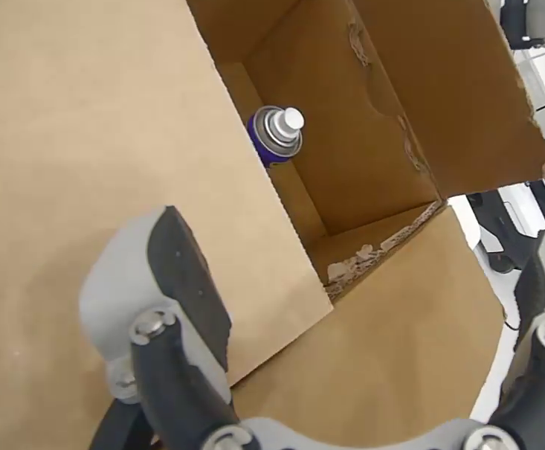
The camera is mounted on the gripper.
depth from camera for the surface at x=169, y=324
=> About 8.6 centimeters
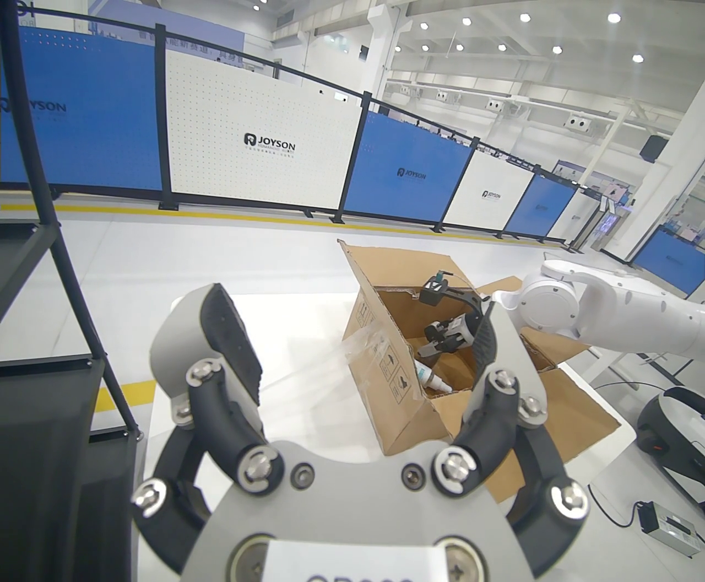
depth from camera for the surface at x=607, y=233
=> About 467.8 centimeters
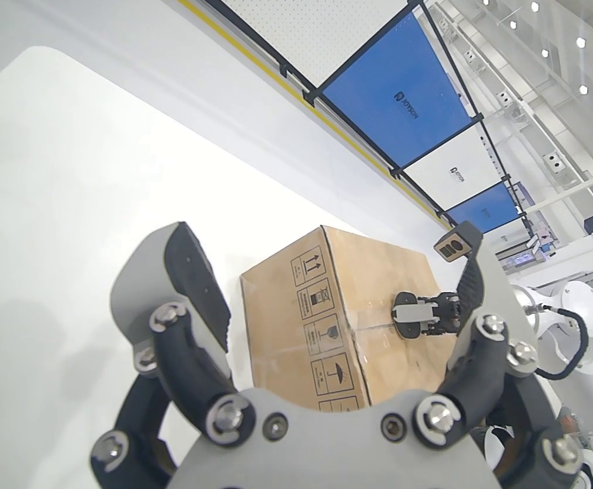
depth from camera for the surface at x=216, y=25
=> About 185.8 centimeters
